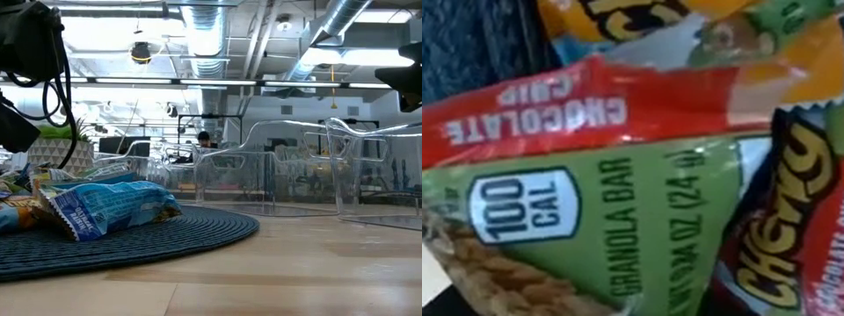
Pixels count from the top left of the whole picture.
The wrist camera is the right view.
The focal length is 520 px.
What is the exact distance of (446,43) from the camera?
8.3 centimetres

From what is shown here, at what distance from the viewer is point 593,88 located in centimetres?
6.4

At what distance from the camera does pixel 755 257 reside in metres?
0.096

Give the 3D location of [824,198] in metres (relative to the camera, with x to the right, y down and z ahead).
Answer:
(0.029, 0.007, 0.090)

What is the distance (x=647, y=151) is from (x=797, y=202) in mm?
37

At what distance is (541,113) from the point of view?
62 millimetres

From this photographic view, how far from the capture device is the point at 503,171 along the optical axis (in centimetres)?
6.2

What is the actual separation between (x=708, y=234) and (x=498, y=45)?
1.77 inches

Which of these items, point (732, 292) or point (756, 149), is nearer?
point (756, 149)

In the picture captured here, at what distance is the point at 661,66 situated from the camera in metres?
0.070

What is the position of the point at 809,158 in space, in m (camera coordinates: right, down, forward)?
(0.026, 0.000, 0.087)

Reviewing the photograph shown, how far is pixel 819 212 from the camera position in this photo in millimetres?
91

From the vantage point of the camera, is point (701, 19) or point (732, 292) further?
point (732, 292)

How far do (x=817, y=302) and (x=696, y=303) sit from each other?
3.3cm

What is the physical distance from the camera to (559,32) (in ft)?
0.239

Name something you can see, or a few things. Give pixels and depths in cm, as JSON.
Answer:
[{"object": "green-and-red bar", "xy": [591, 265], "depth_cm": 6.7}]
